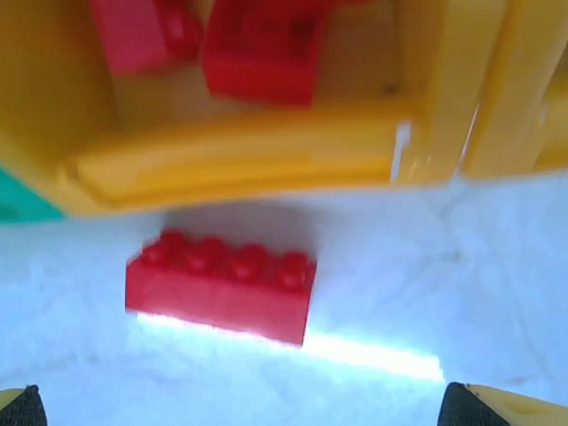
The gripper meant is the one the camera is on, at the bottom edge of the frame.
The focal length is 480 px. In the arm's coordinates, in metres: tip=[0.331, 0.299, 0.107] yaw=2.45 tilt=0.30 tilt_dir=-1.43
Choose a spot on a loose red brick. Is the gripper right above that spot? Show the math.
Loose red brick: at (221, 284)
Where the gripper would land: (284, 288)
Gap right in the image: about -0.020 m
Gap up in the image: about 0.001 m
Image right, in the arm's axes = (cos(yaw), sin(yaw)) = (cos(2.45), sin(2.45)) = (-0.770, 0.638)
Image up, in the arm's axes = (-sin(yaw), cos(yaw)) = (-0.638, -0.770)
Move = gap right * image right + gap up * image up = -0.020 * (-0.770, 0.638) + 0.001 * (-0.638, -0.770) = (0.015, -0.014) m
Goal = tip + move = (0.331, 0.299) + (0.015, -0.014) = (0.346, 0.285) m
Length of the move = sqrt(0.015^2 + (-0.014)^2) = 0.021 m
Lined up (within 0.02 m)? 0.021 >= 0.02, so no
